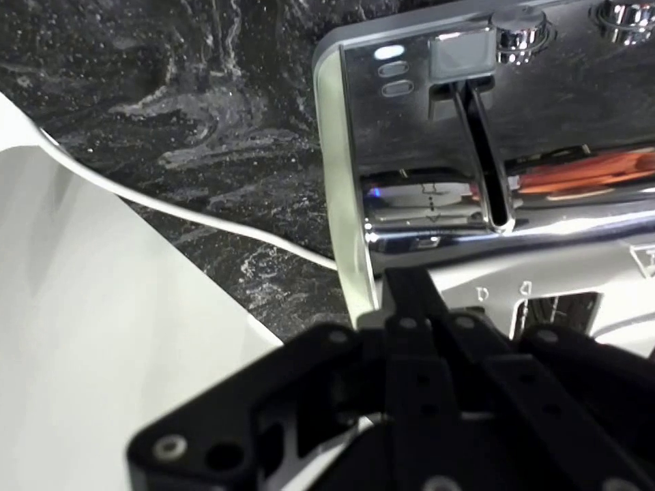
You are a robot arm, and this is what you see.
From this vantage point, how far off is pixel (108, 81)?
32.2 cm.

Pixel (551, 292) closer than pixel (266, 170)? Return a boolean.
True

Pixel (551, 292) and pixel (190, 159): distance?
26.6 cm.

ok so pixel (20, 159) and pixel (190, 159), which one is further away from the camera in this shot
Pixel (20, 159).

Which is at less depth: pixel (634, 40) or pixel (424, 295)?
Pixel (424, 295).

